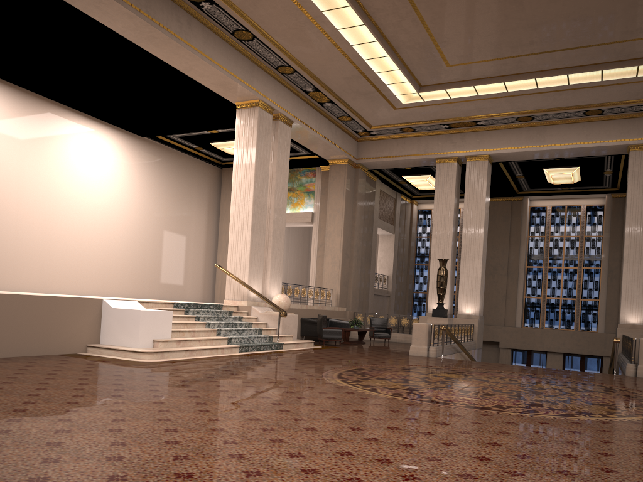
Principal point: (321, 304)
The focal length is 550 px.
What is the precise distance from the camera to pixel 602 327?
73.9ft

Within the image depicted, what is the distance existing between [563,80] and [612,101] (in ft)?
7.35

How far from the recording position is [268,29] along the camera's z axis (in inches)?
497

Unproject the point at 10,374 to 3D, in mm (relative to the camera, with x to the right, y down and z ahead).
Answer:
(-3782, 858, 6724)

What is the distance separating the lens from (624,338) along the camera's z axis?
48.5 ft

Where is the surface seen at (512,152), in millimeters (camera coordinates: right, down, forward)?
(6094, -4852, 17689)

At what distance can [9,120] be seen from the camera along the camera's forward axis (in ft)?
46.9

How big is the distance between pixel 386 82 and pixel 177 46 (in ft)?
19.7

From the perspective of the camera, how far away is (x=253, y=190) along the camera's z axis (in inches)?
569

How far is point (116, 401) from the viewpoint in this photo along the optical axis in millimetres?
5424

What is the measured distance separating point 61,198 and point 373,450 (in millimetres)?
14635

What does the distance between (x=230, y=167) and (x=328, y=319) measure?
7.89 meters

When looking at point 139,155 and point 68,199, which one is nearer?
point 68,199

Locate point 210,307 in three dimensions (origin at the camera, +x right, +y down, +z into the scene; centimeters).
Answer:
(-270, 7, 1349)

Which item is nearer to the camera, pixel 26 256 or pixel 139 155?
pixel 26 256

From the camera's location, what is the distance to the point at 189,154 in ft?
66.4

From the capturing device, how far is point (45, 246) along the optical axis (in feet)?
50.6

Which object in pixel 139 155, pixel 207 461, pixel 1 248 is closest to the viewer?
pixel 207 461

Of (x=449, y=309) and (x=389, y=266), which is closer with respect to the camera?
(x=449, y=309)

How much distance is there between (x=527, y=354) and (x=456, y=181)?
30.3ft

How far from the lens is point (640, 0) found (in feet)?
35.7

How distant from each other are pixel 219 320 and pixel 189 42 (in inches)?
238

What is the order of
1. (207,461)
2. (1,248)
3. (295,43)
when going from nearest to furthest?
(207,461) → (295,43) → (1,248)
